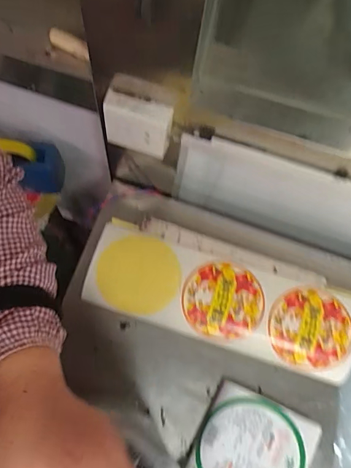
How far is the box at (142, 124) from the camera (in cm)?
55.5
